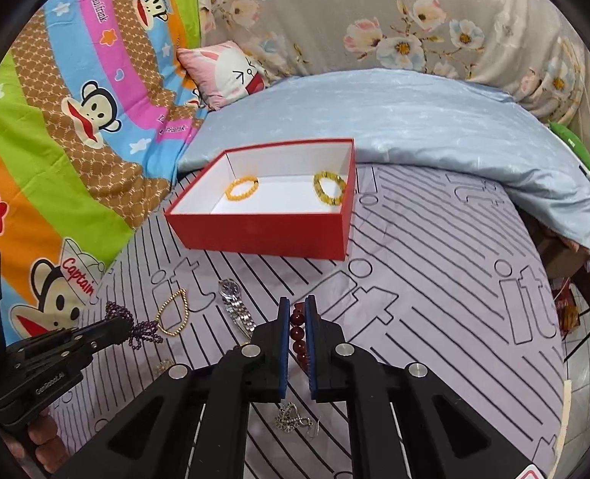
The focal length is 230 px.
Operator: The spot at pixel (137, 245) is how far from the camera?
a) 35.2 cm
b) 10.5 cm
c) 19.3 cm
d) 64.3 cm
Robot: a
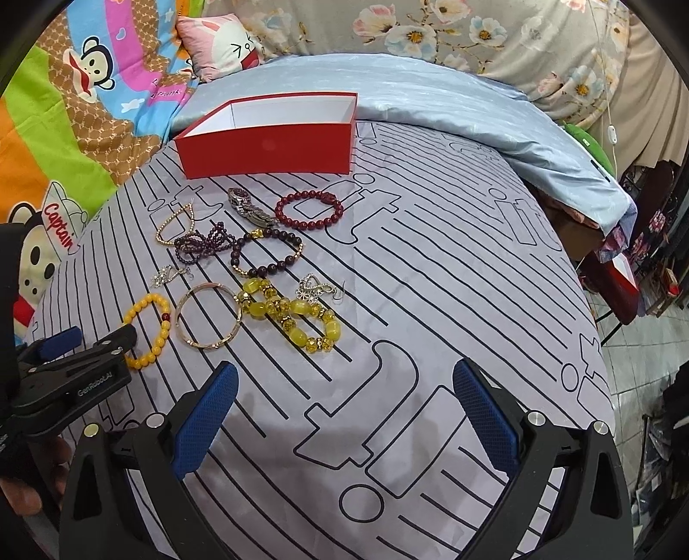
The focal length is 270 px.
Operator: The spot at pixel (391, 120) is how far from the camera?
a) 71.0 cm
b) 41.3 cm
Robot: b
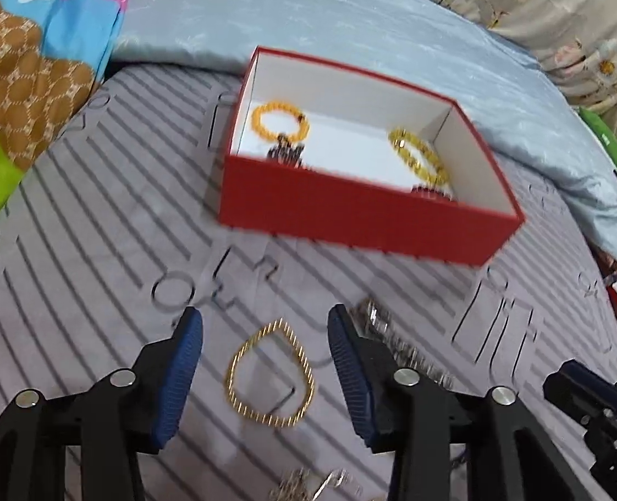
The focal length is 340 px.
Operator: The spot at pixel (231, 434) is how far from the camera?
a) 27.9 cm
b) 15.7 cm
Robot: b
